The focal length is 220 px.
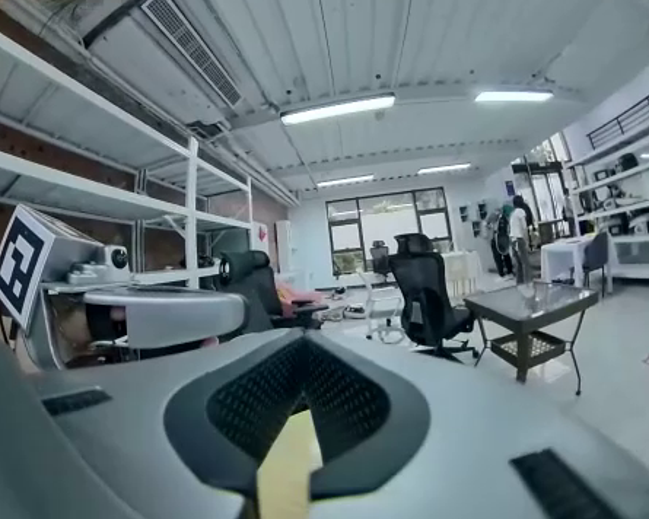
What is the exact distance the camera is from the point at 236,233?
2209 mm

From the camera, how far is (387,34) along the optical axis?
1.213 meters

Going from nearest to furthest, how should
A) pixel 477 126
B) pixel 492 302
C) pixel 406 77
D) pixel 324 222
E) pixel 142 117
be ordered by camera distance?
pixel 492 302
pixel 142 117
pixel 406 77
pixel 477 126
pixel 324 222

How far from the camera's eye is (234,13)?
2.850 feet

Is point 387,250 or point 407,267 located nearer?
point 407,267

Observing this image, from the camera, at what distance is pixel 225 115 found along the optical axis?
2.073m

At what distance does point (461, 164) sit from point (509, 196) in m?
1.545

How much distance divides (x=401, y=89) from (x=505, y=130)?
2.679 metres

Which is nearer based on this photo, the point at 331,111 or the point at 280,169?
the point at 331,111

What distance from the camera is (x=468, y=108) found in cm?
233.6

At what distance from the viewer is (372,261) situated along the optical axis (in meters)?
4.946

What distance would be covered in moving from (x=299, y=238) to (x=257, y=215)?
1.416 meters

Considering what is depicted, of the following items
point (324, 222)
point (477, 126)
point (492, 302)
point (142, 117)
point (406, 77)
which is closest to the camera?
point (492, 302)

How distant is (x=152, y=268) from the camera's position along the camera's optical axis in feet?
4.920

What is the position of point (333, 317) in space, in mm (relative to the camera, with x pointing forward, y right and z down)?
(3181, 127, 827)

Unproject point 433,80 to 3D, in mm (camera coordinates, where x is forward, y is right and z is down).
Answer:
(1823, 1285, -1924)

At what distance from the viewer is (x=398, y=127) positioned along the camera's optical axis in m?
2.820

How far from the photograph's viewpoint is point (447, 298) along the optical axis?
135.3 cm

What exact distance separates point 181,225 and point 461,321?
7.069ft

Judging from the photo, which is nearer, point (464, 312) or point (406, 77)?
point (464, 312)

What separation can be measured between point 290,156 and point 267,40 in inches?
87.80

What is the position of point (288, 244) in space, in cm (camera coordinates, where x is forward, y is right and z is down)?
(440.4, -73.6, -29.9)

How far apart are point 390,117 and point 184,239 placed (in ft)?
9.656
